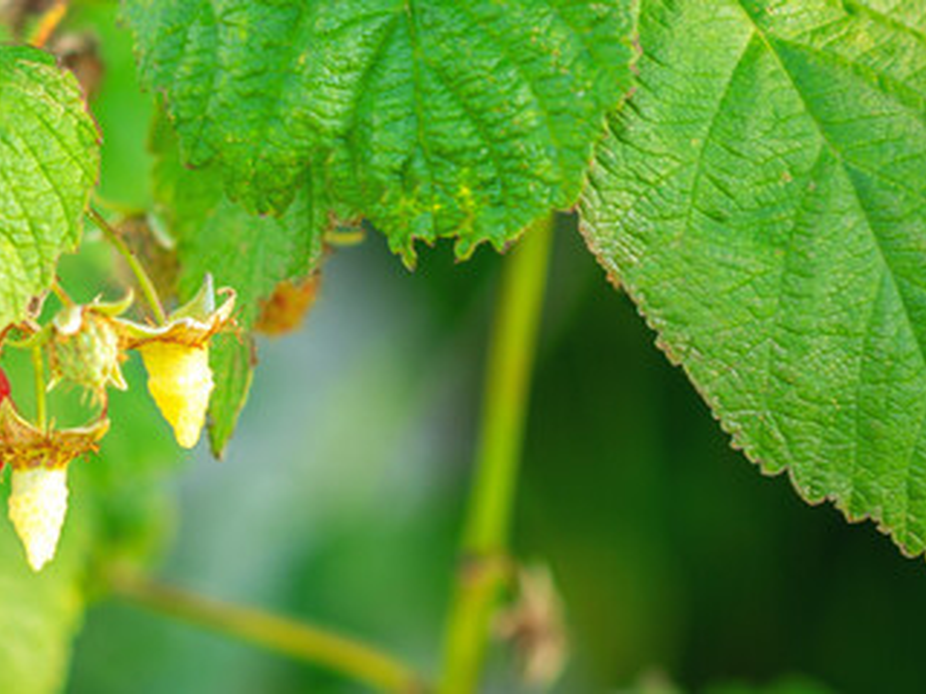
(1) What's the distance between the green leaf at (x=230, y=264) and the stem at (x=134, y=267) (cm)? Answer in a sentence.
Solution: The actual distance between the green leaf at (x=230, y=264) and the stem at (x=134, y=267) is close to 1.1cm.
(2) What's the as-the-crow-flies distance from the point at (x=756, y=377) to the point at (x=36, y=438) (cm)? Answer in a sentence.
Solution: The 3D distance between the point at (x=756, y=377) and the point at (x=36, y=438) comes to 6.6cm.
(3) What's the spatial distance between the point at (x=10, y=163) and the point at (x=189, y=215) (cm)? Answer in a sentence.
Solution: Measured in 3D, the distance from the point at (x=10, y=163) to the point at (x=189, y=215) is 2.9cm.
